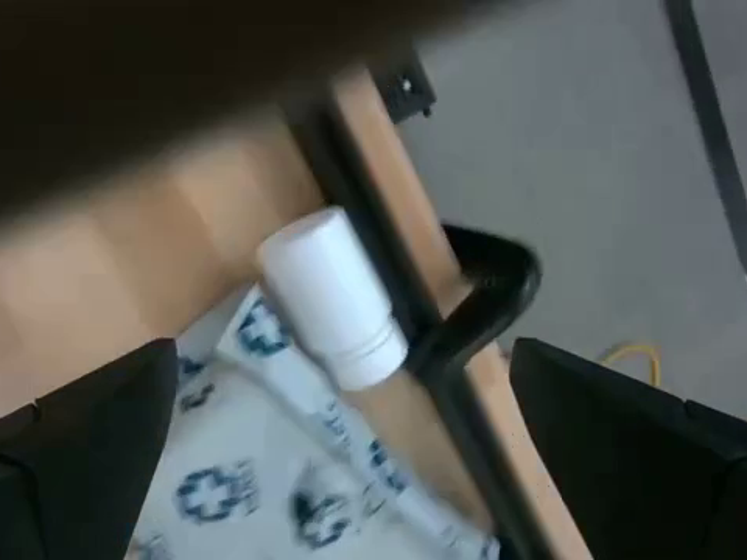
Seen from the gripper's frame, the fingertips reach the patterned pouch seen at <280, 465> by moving 2.2 cm left, 7.1 cm down and 5.2 cm forward.
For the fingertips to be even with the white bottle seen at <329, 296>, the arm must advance 7.0 cm.
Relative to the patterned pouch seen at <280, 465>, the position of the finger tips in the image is higher.
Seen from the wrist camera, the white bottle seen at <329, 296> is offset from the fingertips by 0.4 cm left.
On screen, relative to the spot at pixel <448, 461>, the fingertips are higher.
